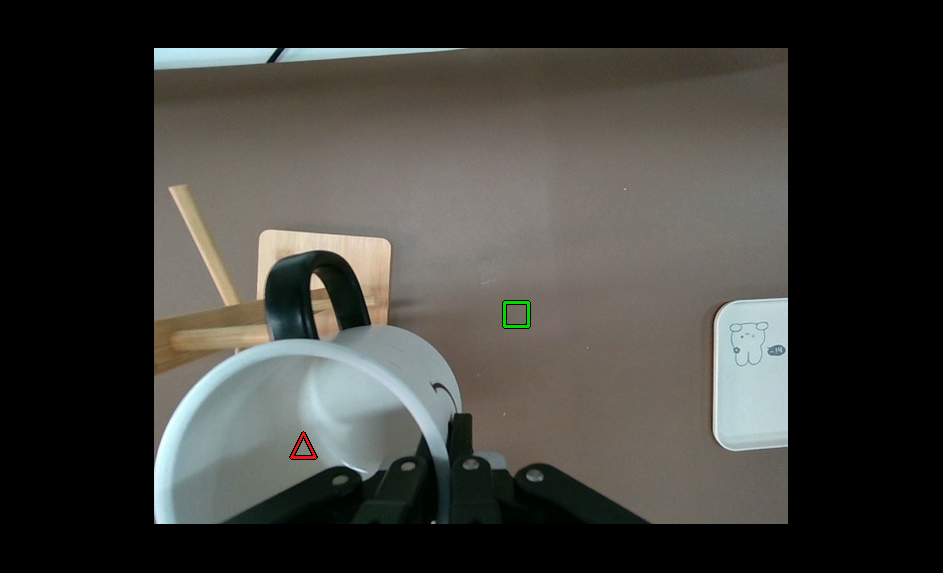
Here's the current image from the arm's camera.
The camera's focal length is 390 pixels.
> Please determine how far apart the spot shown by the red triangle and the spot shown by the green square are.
The direct distance between the spot shown by the red triangle and the spot shown by the green square works out to 0.360 metres.
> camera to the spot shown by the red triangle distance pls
The spot shown by the red triangle sits 0.183 metres from the camera.
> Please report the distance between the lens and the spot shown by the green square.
The spot shown by the green square is at a depth of 0.513 metres.
